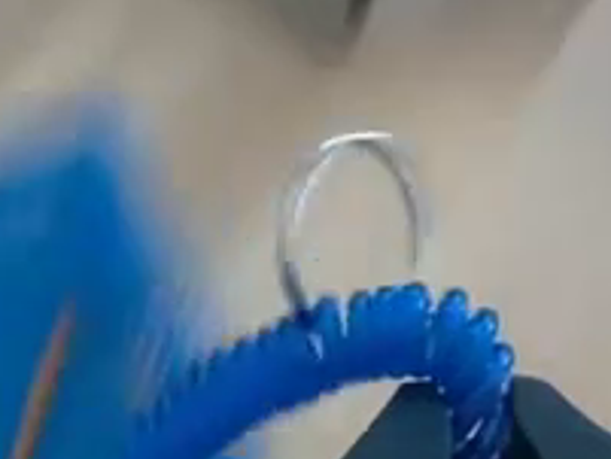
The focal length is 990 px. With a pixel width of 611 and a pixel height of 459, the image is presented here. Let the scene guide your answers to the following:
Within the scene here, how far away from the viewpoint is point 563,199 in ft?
1.095

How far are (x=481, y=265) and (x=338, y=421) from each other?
0.070 meters

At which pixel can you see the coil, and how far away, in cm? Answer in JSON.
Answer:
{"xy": [466, 360], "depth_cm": 9.9}

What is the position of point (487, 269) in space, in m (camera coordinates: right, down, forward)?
(0.061, 0.013, 0.323)

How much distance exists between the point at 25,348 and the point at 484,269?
0.480ft

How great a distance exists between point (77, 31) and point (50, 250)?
0.080 metres

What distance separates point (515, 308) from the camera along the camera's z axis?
1.045 feet

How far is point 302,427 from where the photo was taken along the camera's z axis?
0.301 metres

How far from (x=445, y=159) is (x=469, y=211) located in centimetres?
2.0

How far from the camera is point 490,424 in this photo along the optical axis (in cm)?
9.4

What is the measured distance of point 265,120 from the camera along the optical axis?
0.336 metres

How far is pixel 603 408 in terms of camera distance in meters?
0.308

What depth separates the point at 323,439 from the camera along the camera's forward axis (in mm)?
300

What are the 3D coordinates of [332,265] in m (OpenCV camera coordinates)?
(0.009, 0.012, 0.319)

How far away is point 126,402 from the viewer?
29.6 cm

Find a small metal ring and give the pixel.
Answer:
(345,202)
